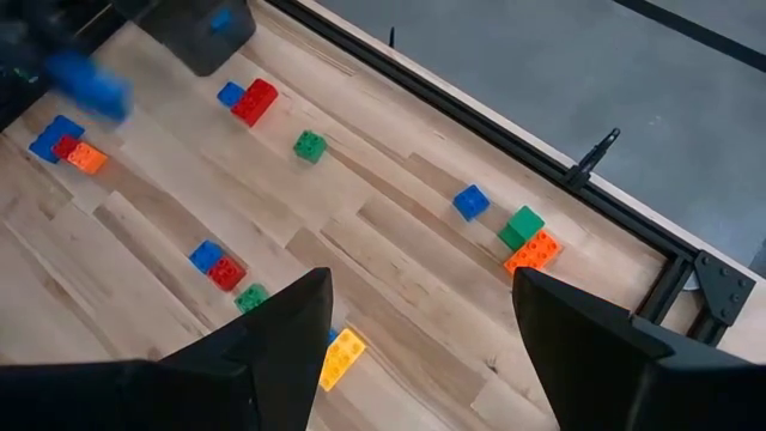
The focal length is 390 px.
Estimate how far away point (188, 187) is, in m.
0.531
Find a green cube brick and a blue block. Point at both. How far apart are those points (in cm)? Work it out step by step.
Green cube brick: pixel (309, 147), depth ~ 51.2 cm
Blue block: pixel (472, 202), depth ~ 47.2 cm
Gap in the image plane ~ 21.8 cm
Depth gap = 51.2 - 47.2 = 4.0 cm
Total distance = sqrt(gap in the image plane**2 + depth gap**2) = sqrt(21.8**2 + 4.0**2) = 22.2 cm
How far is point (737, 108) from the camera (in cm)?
143.5
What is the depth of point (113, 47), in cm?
61.5
